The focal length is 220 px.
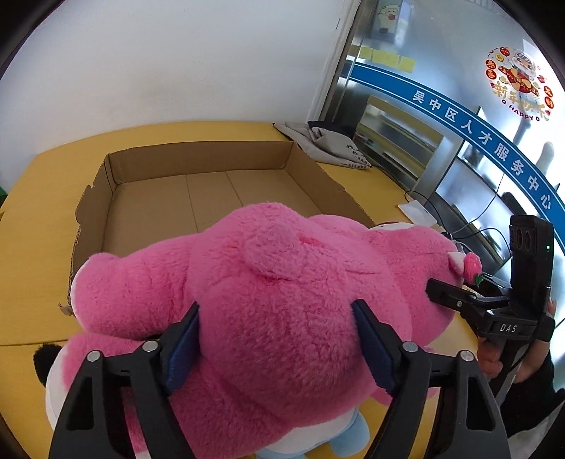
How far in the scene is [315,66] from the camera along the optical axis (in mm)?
743

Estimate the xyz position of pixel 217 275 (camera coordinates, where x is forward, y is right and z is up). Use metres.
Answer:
(0.093, -0.027, -0.014)

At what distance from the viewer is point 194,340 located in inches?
3.37

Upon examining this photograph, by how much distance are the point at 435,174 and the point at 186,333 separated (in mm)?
888

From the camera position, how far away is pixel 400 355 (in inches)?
2.57

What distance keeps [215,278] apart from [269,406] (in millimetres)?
62

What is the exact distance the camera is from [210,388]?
7.7cm

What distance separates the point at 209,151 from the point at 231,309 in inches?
16.79

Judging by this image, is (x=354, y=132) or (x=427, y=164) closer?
(x=427, y=164)

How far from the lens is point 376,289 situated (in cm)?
11.1

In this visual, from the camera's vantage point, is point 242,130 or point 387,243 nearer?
point 387,243

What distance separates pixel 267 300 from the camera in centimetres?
8.5

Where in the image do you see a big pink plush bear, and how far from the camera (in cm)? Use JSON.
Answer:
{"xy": [275, 300], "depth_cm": 8.6}

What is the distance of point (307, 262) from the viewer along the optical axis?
0.098 meters

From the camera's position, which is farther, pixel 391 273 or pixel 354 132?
pixel 354 132

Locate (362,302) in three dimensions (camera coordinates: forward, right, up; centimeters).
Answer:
(9.8, 4.1, -2.9)

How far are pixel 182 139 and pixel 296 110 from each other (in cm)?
59.1

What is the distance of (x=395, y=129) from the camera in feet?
2.389

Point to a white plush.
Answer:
[53,381]
